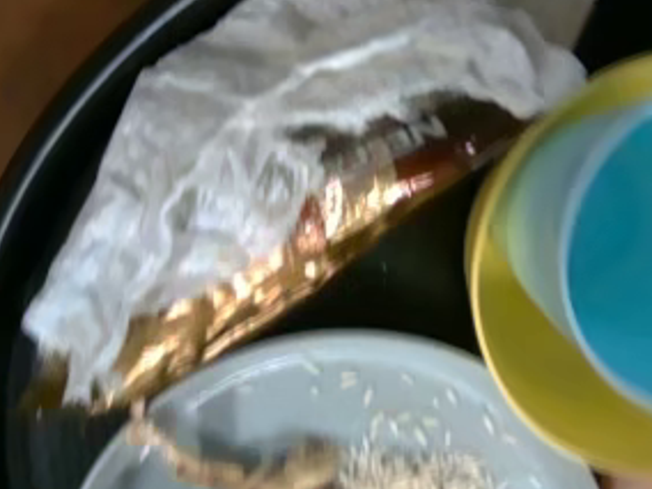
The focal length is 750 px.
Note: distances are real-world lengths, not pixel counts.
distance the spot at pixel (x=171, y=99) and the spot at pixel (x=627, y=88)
Around 11.6 cm
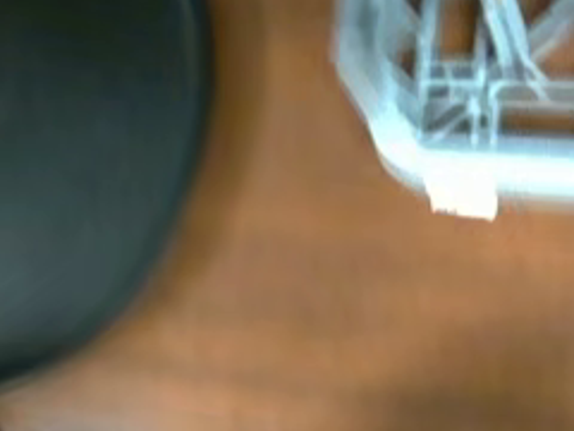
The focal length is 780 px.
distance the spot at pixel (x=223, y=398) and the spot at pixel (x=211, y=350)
Around 2.6 cm
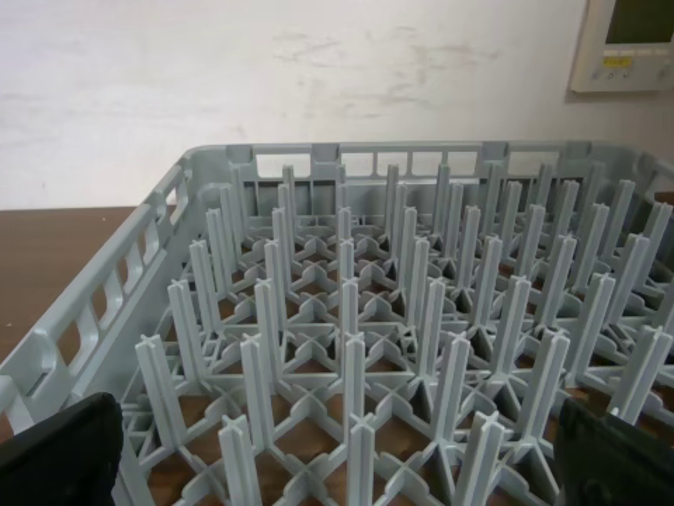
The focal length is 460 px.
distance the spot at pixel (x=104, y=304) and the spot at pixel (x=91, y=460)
Around 25.3 cm
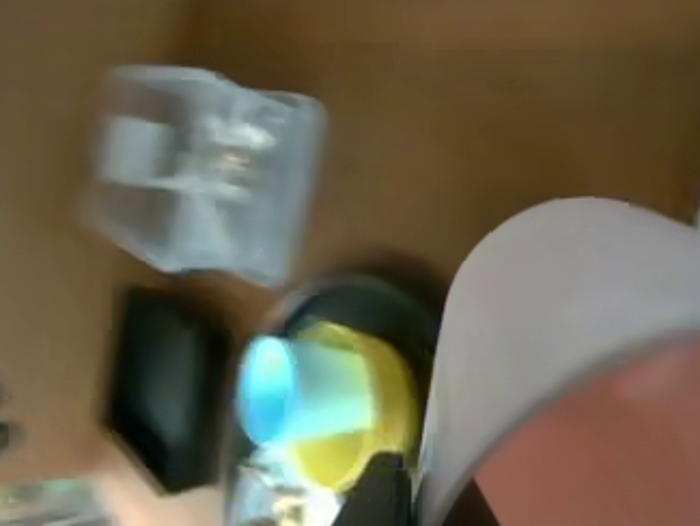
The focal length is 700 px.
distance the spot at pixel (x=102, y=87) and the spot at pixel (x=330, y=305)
Around 51.5 cm
